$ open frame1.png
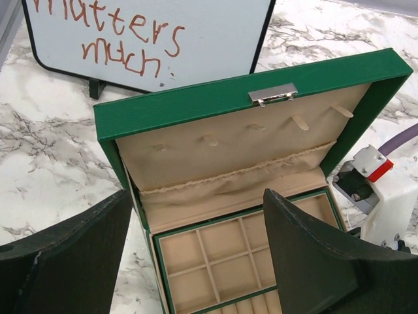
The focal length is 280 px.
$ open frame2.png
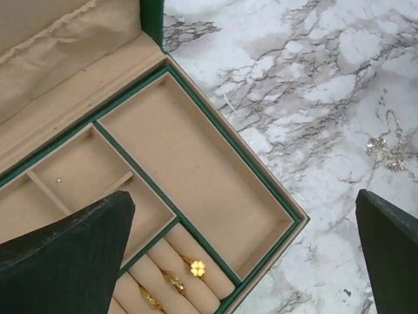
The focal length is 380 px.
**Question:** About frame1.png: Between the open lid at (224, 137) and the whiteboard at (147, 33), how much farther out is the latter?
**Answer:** by 0.11 m

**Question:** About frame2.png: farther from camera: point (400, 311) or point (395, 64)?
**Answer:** The farther one is point (395, 64).

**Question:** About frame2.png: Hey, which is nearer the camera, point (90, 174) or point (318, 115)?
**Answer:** That's point (90, 174).

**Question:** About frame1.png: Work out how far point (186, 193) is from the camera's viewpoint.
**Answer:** 0.29 m or so.

